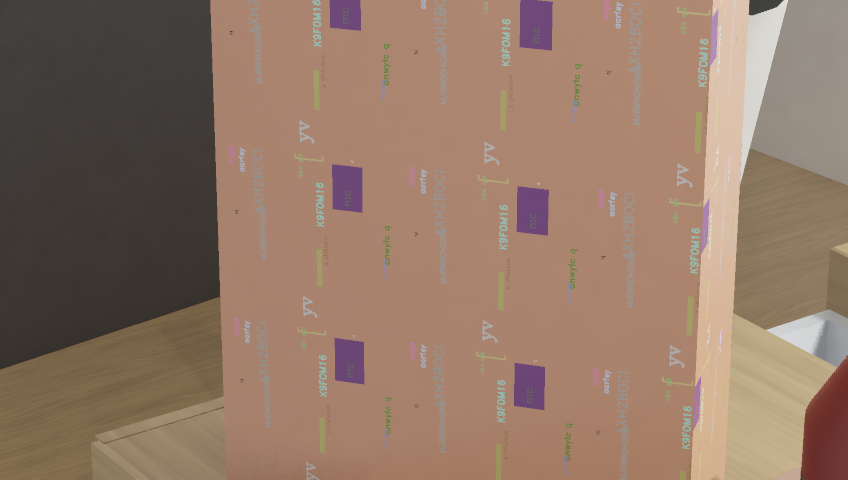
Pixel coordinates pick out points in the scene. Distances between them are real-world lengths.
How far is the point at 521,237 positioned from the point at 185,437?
0.614 feet

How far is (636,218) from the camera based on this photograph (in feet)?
2.72

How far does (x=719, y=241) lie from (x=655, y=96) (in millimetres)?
69

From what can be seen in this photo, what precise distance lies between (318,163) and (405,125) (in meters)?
0.03

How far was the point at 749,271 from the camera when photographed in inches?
179.12

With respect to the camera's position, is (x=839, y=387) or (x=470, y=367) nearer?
(x=839, y=387)

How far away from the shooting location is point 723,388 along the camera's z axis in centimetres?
89.9

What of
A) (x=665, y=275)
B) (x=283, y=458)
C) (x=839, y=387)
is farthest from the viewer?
(x=283, y=458)

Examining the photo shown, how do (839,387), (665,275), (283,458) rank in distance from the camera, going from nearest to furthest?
(839,387)
(665,275)
(283,458)

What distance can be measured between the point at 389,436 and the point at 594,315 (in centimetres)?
9.0

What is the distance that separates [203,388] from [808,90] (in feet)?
4.72

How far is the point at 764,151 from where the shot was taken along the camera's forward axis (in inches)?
199.38

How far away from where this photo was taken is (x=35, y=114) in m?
4.08

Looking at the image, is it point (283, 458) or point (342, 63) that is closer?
point (342, 63)

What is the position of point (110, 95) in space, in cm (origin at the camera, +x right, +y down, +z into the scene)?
(-50.2, -23.1, 416.8)

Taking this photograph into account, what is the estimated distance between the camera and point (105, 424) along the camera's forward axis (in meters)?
4.02

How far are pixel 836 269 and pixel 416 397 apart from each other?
0.33m

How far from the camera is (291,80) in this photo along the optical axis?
84.6cm

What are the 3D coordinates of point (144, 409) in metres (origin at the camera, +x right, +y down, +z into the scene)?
(-0.436, 0.264, 4.064)

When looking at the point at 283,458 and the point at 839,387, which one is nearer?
the point at 839,387

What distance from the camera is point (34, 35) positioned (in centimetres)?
403.8

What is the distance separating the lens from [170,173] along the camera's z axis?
14.100 ft

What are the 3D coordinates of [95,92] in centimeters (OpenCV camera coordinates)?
(-52.3, -23.5, 414.7)
